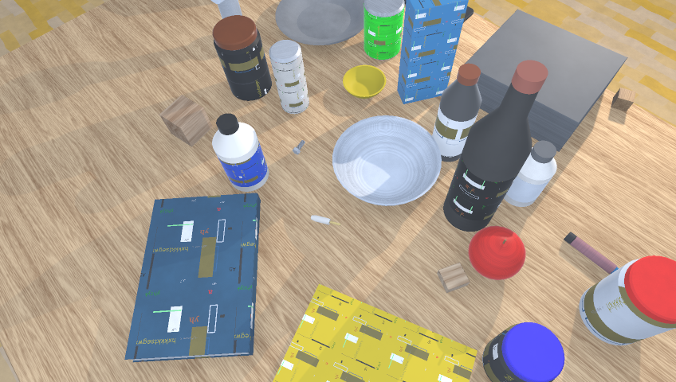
**Question:** Does the block at column 186, row 120 lie farther from the camera than the bottle at column 240, row 153? Answer in JSON.
**Answer:** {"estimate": true}

**Question:** Does pixel column 484, row 264 lie farther from the camera than pixel column 367, row 13? Answer in JSON.
**Answer:** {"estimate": false}

**Question:** Does pixel column 343, row 12 lie farther from the camera than pixel column 491, row 182? Answer in JSON.
**Answer:** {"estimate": true}

**Question:** Does pixel column 504, row 212 lie farther from the camera than pixel column 119, row 91? Answer in JSON.
**Answer:** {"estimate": false}

